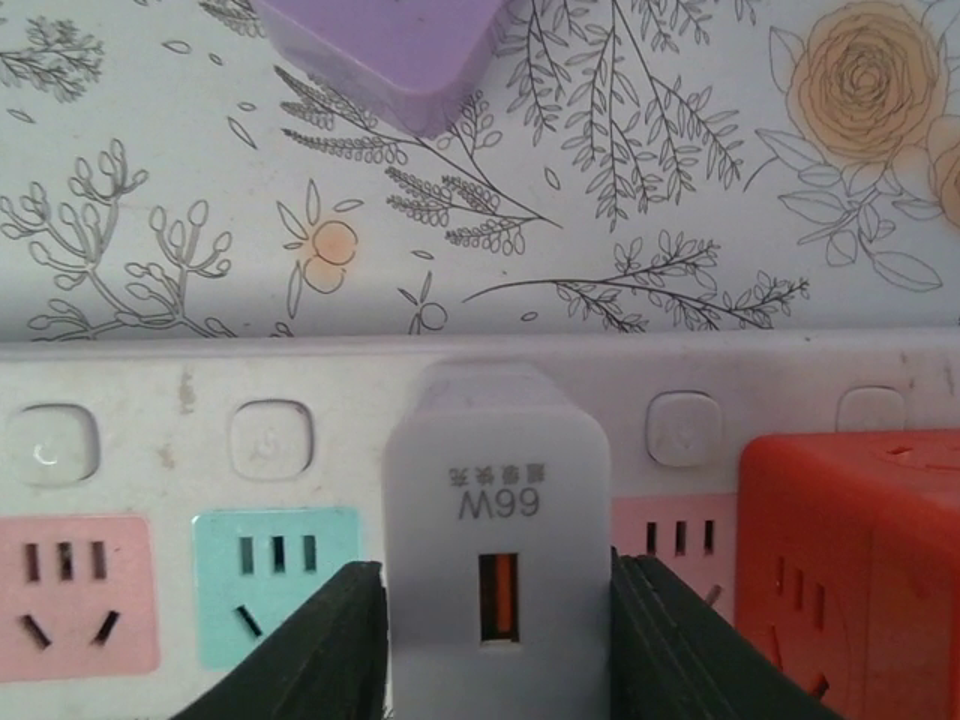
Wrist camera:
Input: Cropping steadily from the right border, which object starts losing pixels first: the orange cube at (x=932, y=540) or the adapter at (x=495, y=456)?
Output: The orange cube
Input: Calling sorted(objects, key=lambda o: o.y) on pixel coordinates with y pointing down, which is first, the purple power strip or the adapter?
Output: The purple power strip
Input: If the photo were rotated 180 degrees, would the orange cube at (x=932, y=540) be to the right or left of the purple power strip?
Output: Left
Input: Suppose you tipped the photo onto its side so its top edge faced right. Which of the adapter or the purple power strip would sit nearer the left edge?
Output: The adapter
